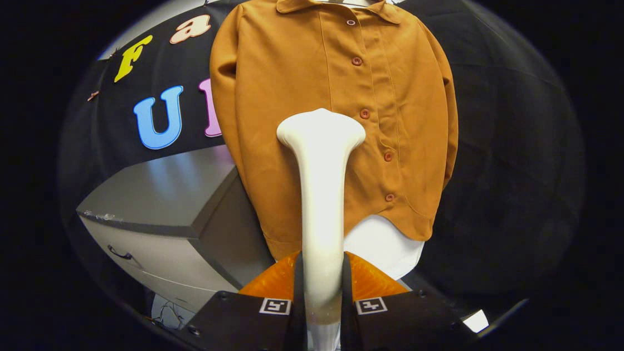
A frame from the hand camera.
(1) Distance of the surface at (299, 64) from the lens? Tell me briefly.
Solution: The depth of the surface at (299, 64) is 22 centimeters.
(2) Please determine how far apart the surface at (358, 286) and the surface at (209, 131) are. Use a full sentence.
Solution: As the crow flies, the surface at (358, 286) to the surface at (209, 131) is 85 centimeters.
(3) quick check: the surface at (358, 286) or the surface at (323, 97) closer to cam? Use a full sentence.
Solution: Of the surface at (358, 286) and the surface at (323, 97), the one in front from the camera's view is the surface at (358, 286).
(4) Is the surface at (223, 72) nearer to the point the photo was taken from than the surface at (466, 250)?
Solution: Yep
